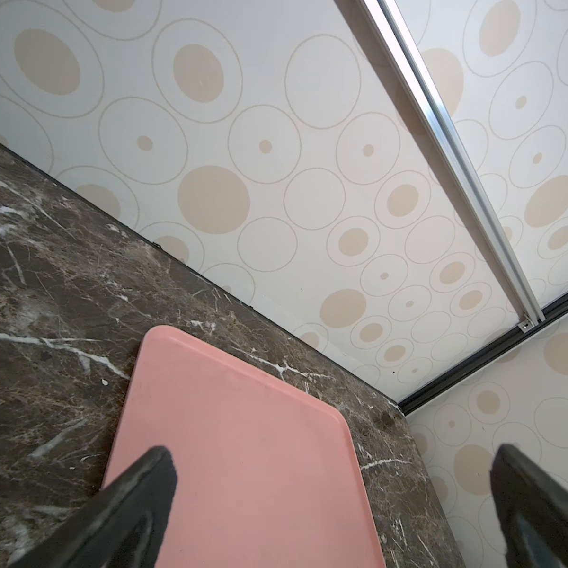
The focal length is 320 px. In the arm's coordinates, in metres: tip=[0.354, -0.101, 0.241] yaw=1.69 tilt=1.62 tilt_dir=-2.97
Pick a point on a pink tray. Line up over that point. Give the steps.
Pink tray: at (269, 500)
Spot straight below the gripper: below the picture
Offset right in the picture ~ 0.160 m
Offset up in the picture ~ 0.177 m
Picture right, in the arm's axes = (cos(yaw), sin(yaw)) = (cos(1.69), sin(1.69)) = (-0.119, 0.993)
Picture up, in the arm's axes = (-sin(yaw), cos(yaw)) = (-0.993, -0.119)
Move = offset right * picture right + offset up * picture up = 0.160 * (-0.119, 0.993) + 0.177 * (-0.993, -0.119) = (-0.195, 0.138) m
Goal = tip + move = (0.354, -0.101) + (-0.195, 0.138) = (0.159, 0.037) m
Distance to move = sqrt((-0.195)**2 + 0.138**2) = 0.239 m
Lined up already (within 0.02 m)? 0.239 >= 0.02, so no
